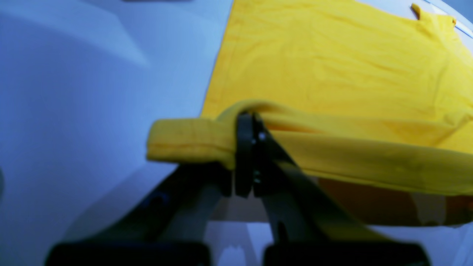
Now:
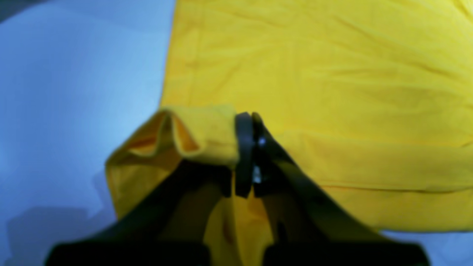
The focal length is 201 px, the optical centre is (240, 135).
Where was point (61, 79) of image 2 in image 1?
[184, 36]
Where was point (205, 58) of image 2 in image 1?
[253, 40]
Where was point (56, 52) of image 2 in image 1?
[183, 25]
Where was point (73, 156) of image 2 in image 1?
[185, 68]
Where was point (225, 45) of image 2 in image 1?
[264, 37]
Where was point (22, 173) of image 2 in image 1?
[162, 69]
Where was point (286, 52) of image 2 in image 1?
[297, 46]
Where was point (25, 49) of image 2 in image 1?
[170, 21]
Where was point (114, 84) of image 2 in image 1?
[208, 43]
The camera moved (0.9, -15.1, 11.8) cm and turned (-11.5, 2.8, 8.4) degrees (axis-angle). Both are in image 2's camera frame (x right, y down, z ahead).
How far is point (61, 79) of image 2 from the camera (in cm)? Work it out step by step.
Same point in image 1: (184, 36)
Lens distortion: small
With the camera's turn undone = (184, 36) rotated by (11.5, -2.8, -8.4) degrees = (146, -11)
Parallax in y = -11 - 79 = -90 px
Pixels from centre = -11 - 135 = -146 px
Depth = (focal length * move down - pixels from centre * move ahead) / parallax = (201 * (-15.1) - (-146) * 11.8) / (-90) = (-3035.1 - (-1722.8)) / (-90) = -1312.3 / (-90) = 14.6 cm
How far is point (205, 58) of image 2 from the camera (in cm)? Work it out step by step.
Same point in image 1: (253, 40)
Lens distortion: small
With the camera's turn undone = (253, 40) rotated by (11.5, -2.8, -8.4) degrees = (225, -15)
Parallax in y = -15 - 58 = -73 px
Pixels from centre = -15 - 135 = -150 px
Depth = (focal length * move down - pixels from centre * move ahead) / parallax = (201 * (-15.1) - (-150) * 11.8) / (-73) = (-3035.1 - (-1770)) / (-73) = -1265.1 / (-73) = 17.3 cm
